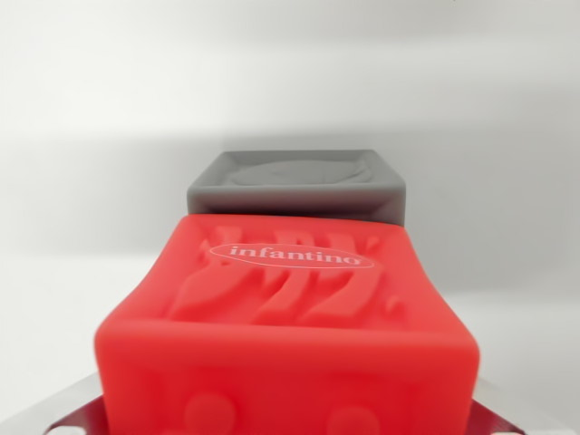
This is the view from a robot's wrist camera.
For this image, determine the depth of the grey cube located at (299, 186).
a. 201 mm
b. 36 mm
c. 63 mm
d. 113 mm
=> d.
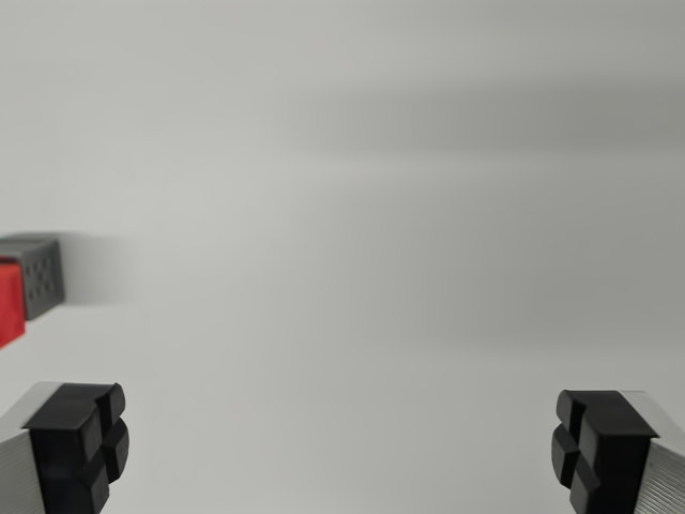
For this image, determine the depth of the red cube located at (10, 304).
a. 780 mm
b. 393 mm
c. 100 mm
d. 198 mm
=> b.
